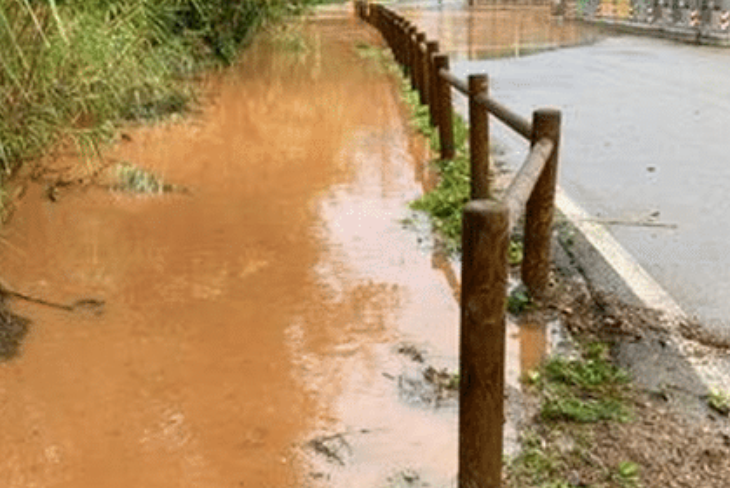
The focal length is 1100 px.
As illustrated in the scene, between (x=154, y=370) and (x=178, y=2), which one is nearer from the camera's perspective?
(x=154, y=370)

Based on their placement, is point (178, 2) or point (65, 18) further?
point (178, 2)

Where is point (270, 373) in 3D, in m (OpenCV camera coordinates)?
(-0.36, 0.50, 4.25)

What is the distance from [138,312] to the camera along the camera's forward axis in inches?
196

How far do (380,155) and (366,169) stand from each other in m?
0.67

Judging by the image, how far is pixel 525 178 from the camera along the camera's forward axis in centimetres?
364

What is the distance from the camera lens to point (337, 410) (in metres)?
3.91

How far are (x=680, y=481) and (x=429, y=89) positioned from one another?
729 cm

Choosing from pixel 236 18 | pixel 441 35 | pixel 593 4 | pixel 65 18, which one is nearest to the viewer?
pixel 65 18

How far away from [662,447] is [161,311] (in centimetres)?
244

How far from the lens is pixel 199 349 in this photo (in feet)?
14.8

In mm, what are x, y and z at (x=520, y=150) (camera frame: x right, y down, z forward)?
(1304, -784, 9345)

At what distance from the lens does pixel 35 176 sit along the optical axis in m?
6.82

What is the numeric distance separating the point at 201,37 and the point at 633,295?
11140 mm

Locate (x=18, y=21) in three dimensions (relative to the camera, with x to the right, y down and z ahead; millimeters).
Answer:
(-1642, -1052, 5182)

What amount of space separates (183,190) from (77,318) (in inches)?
113

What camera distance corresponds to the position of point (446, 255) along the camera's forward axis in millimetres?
5909

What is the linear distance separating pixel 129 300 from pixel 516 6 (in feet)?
134

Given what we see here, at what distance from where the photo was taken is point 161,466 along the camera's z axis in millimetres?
3480

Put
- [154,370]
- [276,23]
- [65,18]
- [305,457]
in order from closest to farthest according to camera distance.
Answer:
1. [305,457]
2. [154,370]
3. [65,18]
4. [276,23]

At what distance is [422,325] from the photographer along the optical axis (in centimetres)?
480

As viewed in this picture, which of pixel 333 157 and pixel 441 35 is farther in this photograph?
pixel 441 35

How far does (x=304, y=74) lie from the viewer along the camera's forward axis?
661 inches
